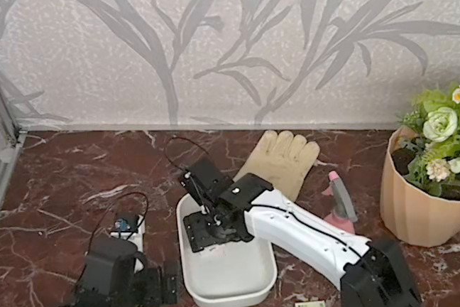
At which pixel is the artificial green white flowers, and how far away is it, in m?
(446, 145), 0.839 m
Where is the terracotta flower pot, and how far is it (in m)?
(426, 219), 0.924 m
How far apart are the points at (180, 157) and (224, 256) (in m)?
0.278
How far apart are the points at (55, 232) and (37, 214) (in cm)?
6.7
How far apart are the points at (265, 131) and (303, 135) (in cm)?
9.0
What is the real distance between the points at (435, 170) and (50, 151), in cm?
82.4
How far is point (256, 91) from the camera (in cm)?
119.6
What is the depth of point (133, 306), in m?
0.736
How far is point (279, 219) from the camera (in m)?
0.716
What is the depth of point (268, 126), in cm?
124.7
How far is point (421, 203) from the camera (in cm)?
89.3
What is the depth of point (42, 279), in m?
0.982
